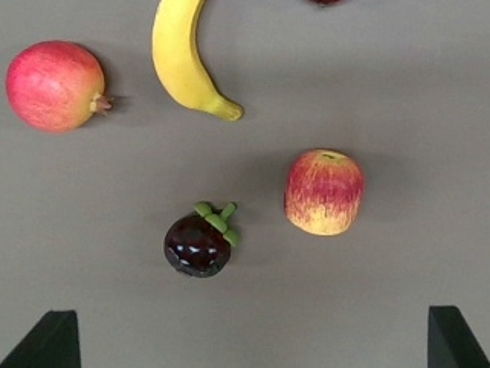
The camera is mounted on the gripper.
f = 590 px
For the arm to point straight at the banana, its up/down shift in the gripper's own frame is 4.0 inches up.
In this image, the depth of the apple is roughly 19.6 inches.
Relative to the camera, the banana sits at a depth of 19.4 inches.
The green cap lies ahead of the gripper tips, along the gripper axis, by 14.8 inches.
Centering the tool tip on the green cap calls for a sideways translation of 1.9 inches left.
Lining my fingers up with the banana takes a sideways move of 2.9 inches left.
